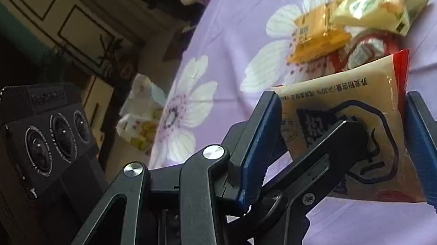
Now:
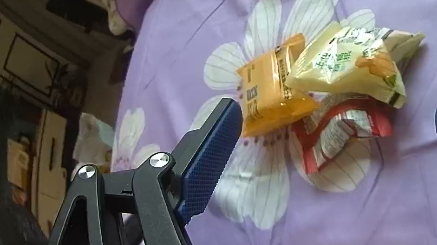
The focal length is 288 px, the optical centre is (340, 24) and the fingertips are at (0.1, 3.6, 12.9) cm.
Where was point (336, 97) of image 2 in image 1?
[364, 32]
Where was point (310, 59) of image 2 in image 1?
[348, 4]
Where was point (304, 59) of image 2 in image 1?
[344, 4]
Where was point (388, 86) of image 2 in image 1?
[398, 20]
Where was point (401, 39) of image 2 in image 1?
out of view
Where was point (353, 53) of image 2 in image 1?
out of view
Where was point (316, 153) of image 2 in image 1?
[344, 71]
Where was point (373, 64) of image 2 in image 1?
[389, 5]
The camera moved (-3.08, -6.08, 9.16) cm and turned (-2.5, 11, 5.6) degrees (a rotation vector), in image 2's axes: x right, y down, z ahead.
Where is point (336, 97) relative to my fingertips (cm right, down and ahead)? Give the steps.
Same point in image 1: (364, 32)
Lens distortion: small
Corrected for the turn = (364, 32) rotated by (2.5, -11, -5.6) degrees = (309, 20)
Disparity in y = 20 − 97 = -77 px
Pixels from centre = 20 − 24 = -4 px
Depth = (focal length × move down − pixels from centre × move ahead) / disparity = (288 × (-6.08) − (-4) × 9.16) / (-77) = (-1751.04 − (-36.64)) / (-77) = -1714.4 / (-77) = 22.3 cm
Right of the camera = (x − centre x) × depth / focal length = (336 − 340) × 22.3 / 288 = -0.3 cm
Down from the camera = (y − centre y) × depth / focal length = (97 − 24) × 22.3 / 288 = 5.7 cm
Offset = (right, down, depth) − fingertips = (-0.3, 5.7, 22.3) − (0.1, 3.6, 12.9) = (-0.4, 2.1, 9.4) cm
Between the fingers? no
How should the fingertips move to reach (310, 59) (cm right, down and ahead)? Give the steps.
Same point in image 1: (348, 4)
Lens distortion: small
Corrected for the turn = (348, 4) rotated by (2.5, -11, -5.6) degrees = (290, -7)
Disparity in y = -7 − 59 = -66 px
Pixels from centre = -7 − 24 = -31 px
Depth = (focal length × move down − pixels from centre × move ahead) / disparity = (288 × (-6.08) − (-31) × 9.16) / (-66) = (-1751.04 − (-283.96)) / (-66) = -1467.08 / (-66) = 22.2 cm
Right of the camera = (x − centre x) × depth / focal length = (310 − 340) × 22.2 / 288 = -2.3 cm
Down from the camera = (y − centre y) × depth / focal length = (59 − 24) × 22.2 / 288 = 2.7 cm
Offset = (right, down, depth) − fingertips = (-2.3, 2.7, 22.2) − (0.1, 3.6, 12.9) = (-2.4, -0.9, 9.3) cm
Between the fingers? no
